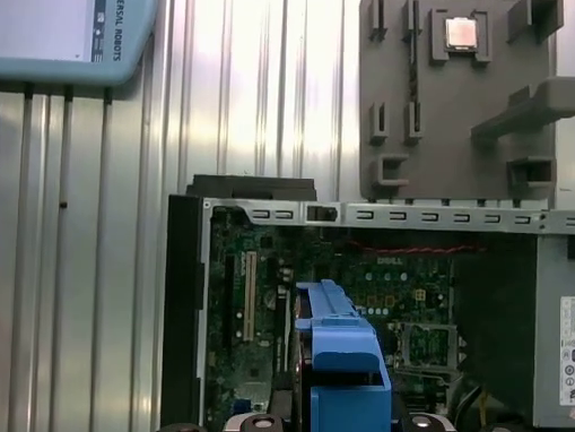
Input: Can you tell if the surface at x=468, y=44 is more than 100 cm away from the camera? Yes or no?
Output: no
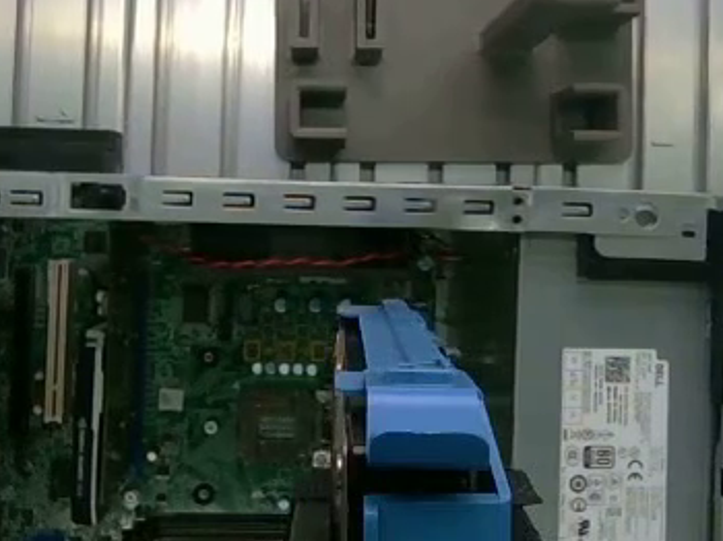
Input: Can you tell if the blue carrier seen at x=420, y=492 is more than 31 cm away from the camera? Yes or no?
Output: no
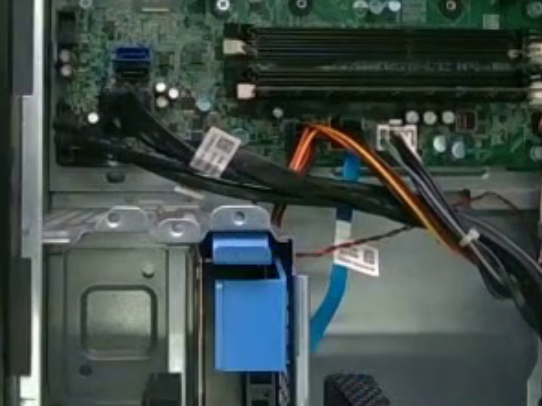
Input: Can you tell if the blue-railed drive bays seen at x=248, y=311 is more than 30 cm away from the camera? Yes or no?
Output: no
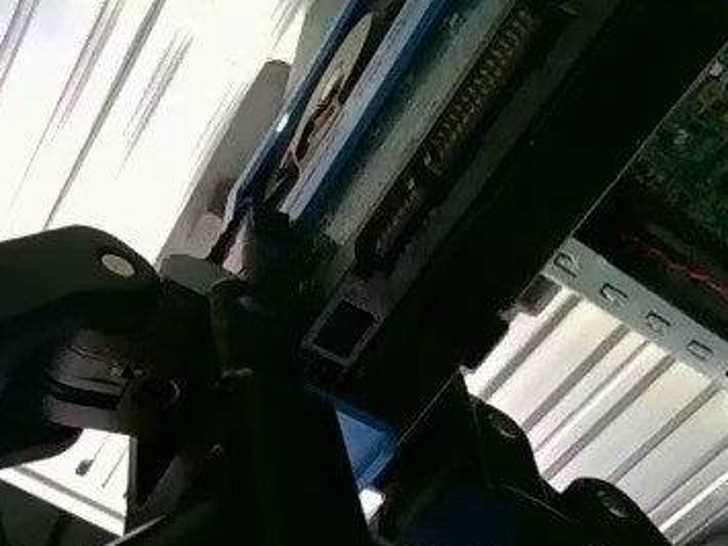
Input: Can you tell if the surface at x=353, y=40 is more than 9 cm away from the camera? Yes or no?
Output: yes
